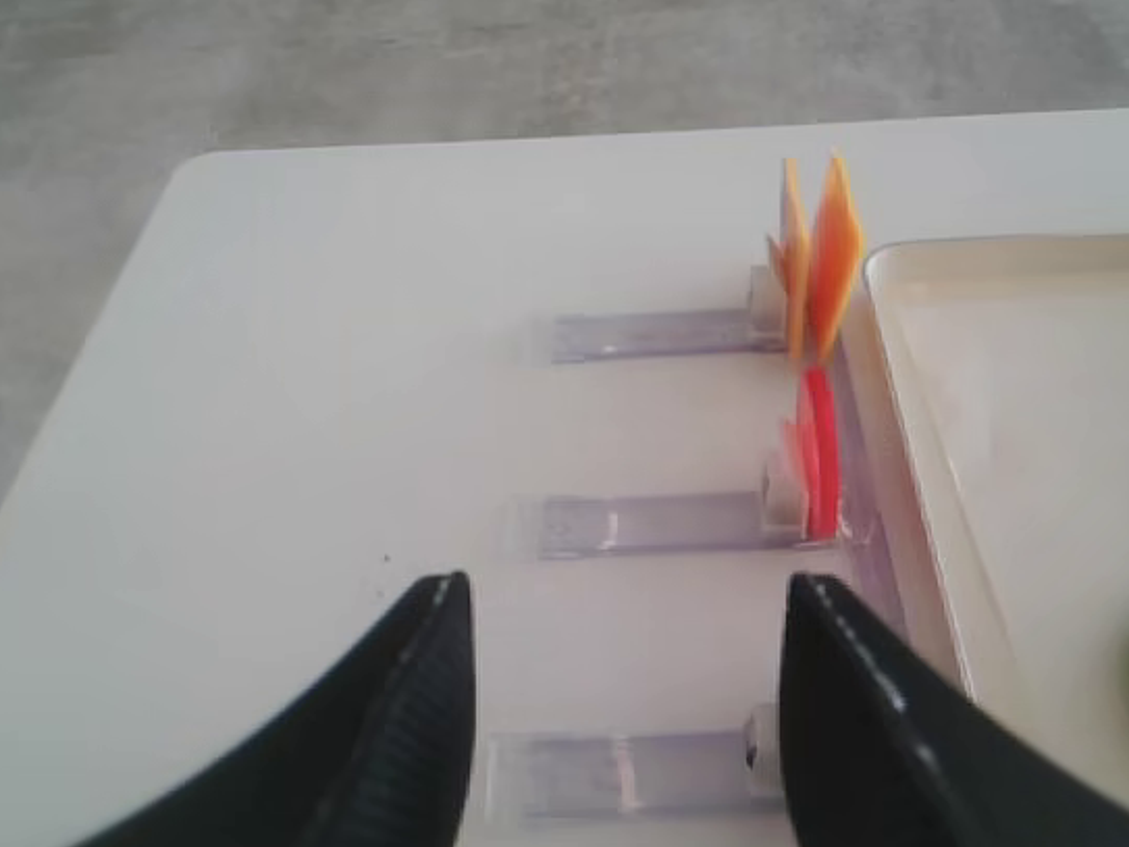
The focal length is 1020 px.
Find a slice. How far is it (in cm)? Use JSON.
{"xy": [836, 242], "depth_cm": 51.8}
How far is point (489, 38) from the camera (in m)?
2.39
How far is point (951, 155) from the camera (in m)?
0.69
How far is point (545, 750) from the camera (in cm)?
43.1
